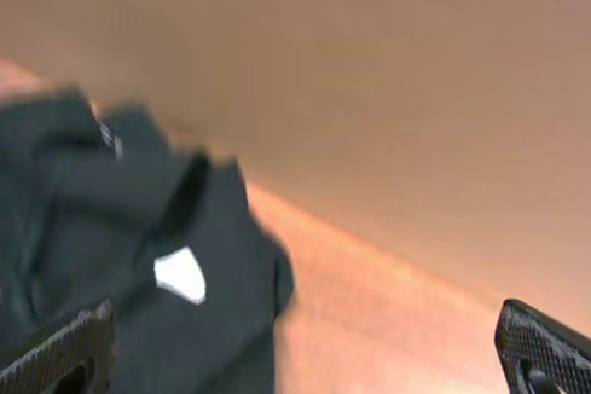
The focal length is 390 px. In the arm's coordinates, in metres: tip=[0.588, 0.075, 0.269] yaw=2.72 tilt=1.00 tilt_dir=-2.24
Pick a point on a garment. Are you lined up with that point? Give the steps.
Garment: pixel (63, 196)
Spot straight below the gripper: (203, 360)
Error right in the picture ≈ -0.093 m
Error up in the picture ≈ 0.081 m
Picture right, in the arm's axes = (cos(yaw), sin(yaw)) = (cos(2.72), sin(2.72)) = (-0.912, 0.409)
Picture up, in the arm's axes = (-sin(yaw), cos(yaw)) = (-0.409, -0.912)
Move = error right × picture right + error up × picture up = -0.093 × (-0.912, 0.409) + 0.081 × (-0.409, -0.912) = (0.052, -0.112) m
Target = tip + move = (0.588, 0.075) + (0.052, -0.112) = (0.640, -0.037) m
Distance to move = √(0.052² + (-0.112)²) = 0.123 m
Lined up (within 0.02 m)? 0.123 ≥ 0.02, so no
